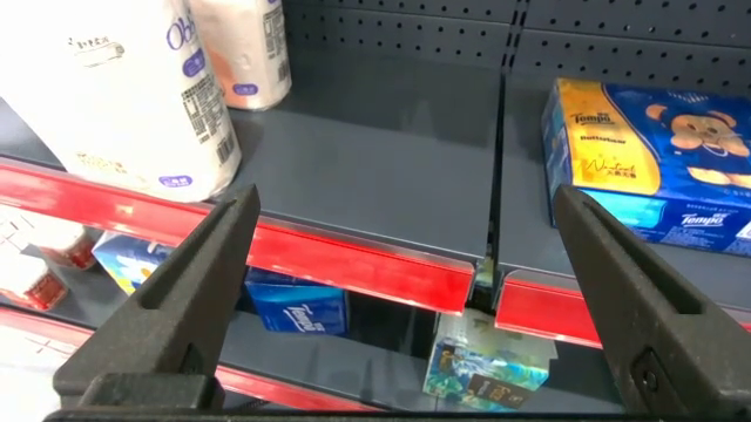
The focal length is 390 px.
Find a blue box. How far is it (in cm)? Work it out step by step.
Pixel: (300, 306)
Edges: (251, 296), (347, 319)
Size in the image = sqrt((347 - 251)^2 + (319 - 296)^2) = 99 px
True size: about 16.0 cm
Depth = focal length * true size / size in the image = 390 * 16.0 / 99 = 63.0 cm
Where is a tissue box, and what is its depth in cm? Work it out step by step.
Pixel: (488, 365)
Edges: (434, 346), (542, 382)
Size in the image = sqrt((542 - 434)^2 + (382 - 346)^2) = 114 px
True size: about 13.6 cm
Depth = focal length * true size / size in the image = 390 * 13.6 / 114 = 46.5 cm
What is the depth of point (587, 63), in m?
0.45
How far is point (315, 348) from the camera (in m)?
0.67
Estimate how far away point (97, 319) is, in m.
0.70
